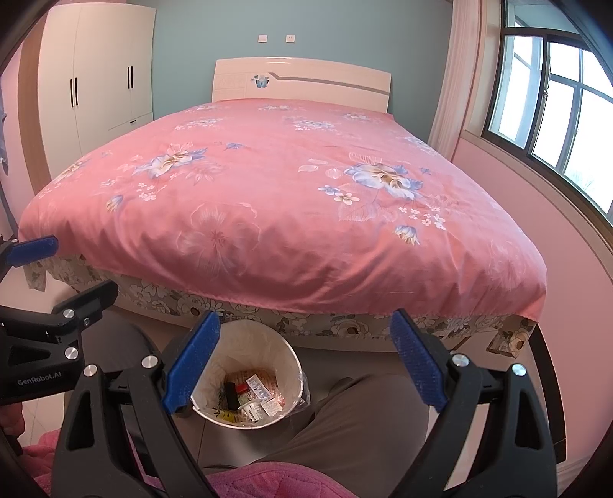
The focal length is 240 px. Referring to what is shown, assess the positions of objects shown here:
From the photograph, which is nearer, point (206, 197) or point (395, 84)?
point (206, 197)

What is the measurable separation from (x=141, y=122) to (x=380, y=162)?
2.751 metres

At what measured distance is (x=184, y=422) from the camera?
509 mm

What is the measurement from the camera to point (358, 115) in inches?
63.06

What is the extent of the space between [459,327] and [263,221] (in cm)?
53.5

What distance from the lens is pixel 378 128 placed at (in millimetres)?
1233

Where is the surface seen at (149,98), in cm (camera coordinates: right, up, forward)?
(-184.1, 182.1, 189.4)

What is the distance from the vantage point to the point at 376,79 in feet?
5.826

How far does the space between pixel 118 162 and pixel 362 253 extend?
82.7cm

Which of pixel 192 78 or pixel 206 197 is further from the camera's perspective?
pixel 192 78

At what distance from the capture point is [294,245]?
1.257 ft

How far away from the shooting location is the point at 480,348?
25.62 inches

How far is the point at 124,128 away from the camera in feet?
5.577

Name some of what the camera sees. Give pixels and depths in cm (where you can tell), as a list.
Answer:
- window (555, 96)
- white wardrobe (99, 77)
- pink floral cover (268, 199): 42.2 cm
- white lined waste bin (283, 354): 49.8 cm

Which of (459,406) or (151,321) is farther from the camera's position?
(151,321)

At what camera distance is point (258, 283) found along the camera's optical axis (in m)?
0.407

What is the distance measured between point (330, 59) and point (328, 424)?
2.559m

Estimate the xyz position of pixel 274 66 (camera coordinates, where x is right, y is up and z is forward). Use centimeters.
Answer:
(-28.7, 180.4, 175.8)
